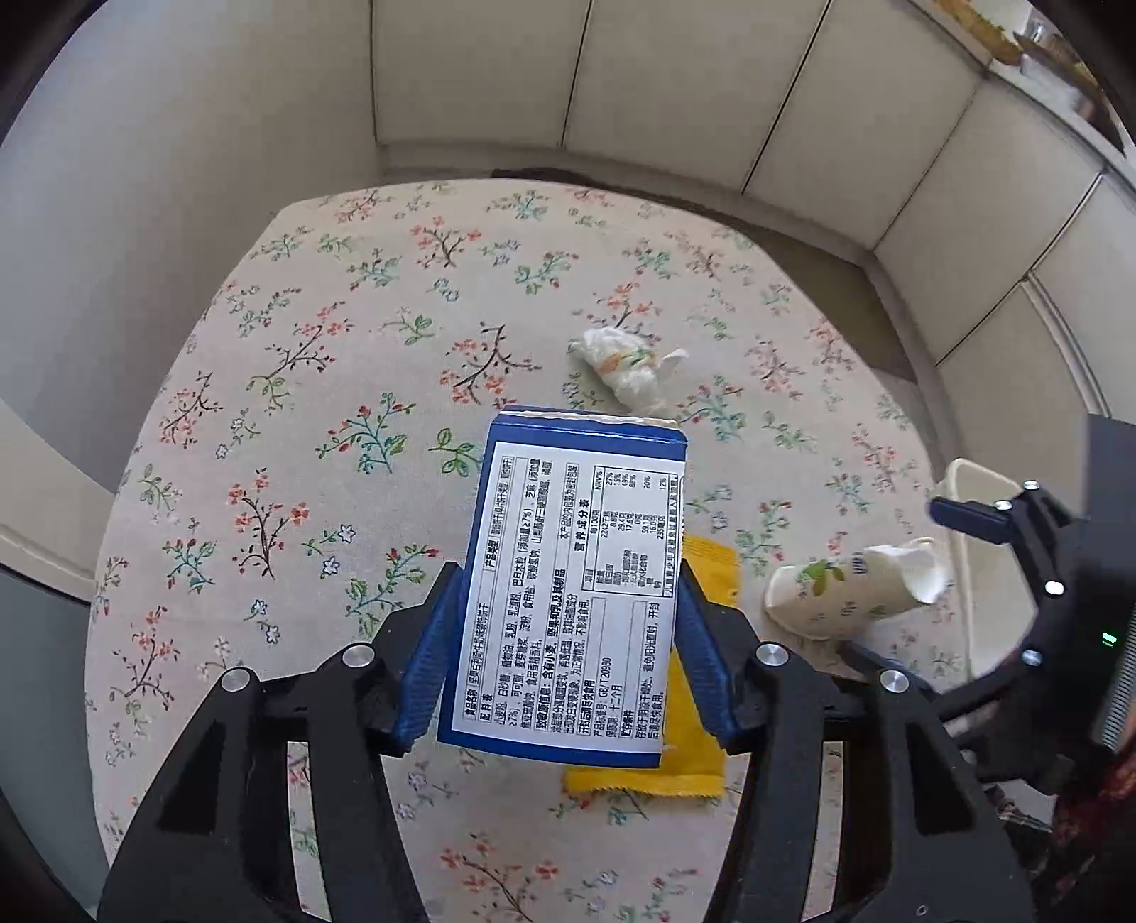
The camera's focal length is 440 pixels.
Q: Before the grasp: does the white printed label near (x=569, y=590) fit within a 1 in grip aperture? Return a boolean.
A: false
Q: distance camera the white printed label near (x=569, y=590)
Measure in inches. Just the number.
A: 4.1
